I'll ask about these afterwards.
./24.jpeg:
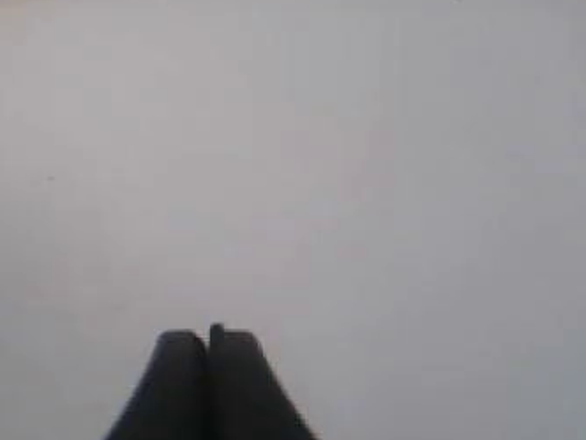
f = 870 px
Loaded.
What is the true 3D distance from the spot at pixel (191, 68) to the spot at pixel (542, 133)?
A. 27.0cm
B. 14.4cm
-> B. 14.4cm
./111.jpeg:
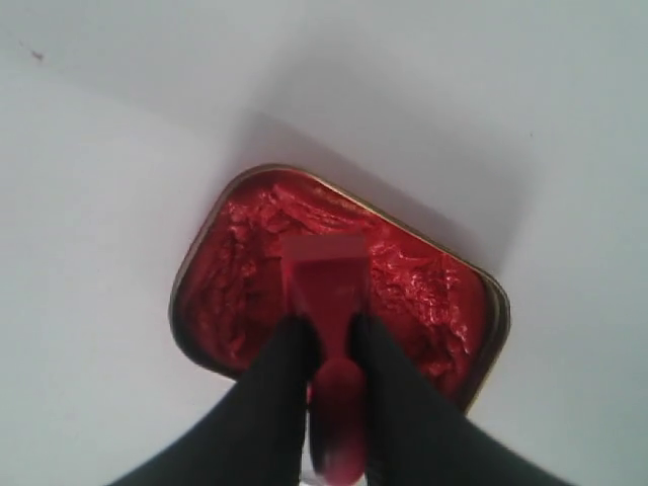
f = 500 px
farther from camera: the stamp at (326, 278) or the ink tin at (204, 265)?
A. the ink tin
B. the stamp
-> A. the ink tin
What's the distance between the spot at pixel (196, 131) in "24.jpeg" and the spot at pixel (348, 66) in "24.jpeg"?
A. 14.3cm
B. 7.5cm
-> B. 7.5cm
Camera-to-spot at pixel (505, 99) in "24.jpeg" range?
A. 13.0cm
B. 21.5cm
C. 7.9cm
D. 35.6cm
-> D. 35.6cm
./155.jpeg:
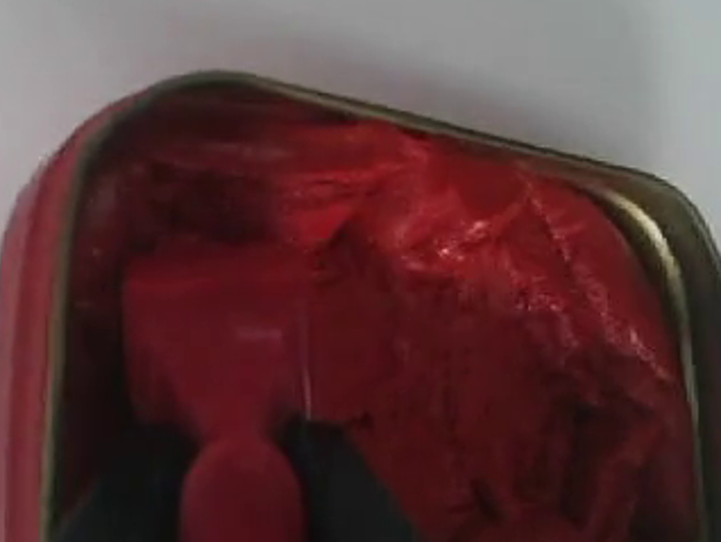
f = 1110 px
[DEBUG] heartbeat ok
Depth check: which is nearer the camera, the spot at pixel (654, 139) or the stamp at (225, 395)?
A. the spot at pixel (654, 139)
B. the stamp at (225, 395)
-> B. the stamp at (225, 395)
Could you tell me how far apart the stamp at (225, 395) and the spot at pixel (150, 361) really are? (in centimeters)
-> 0.9cm
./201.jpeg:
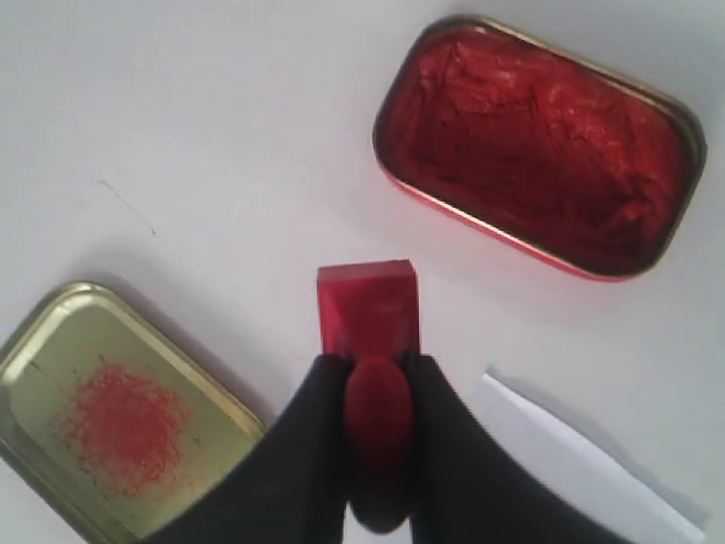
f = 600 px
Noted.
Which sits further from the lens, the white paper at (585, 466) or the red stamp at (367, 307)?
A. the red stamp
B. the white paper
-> B. the white paper
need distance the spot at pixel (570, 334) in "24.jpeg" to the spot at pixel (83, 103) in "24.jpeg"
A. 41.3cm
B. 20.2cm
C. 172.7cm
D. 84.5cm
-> B. 20.2cm
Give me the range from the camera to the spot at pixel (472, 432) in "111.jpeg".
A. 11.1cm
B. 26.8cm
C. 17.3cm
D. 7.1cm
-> D. 7.1cm
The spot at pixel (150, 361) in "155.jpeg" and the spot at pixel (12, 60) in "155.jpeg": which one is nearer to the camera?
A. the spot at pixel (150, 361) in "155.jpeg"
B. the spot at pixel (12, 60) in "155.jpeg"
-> A. the spot at pixel (150, 361) in "155.jpeg"
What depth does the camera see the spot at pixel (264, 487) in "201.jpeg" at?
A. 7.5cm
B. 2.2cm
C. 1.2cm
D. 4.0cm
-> A. 7.5cm
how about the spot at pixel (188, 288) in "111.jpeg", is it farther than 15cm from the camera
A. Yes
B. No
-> A. Yes
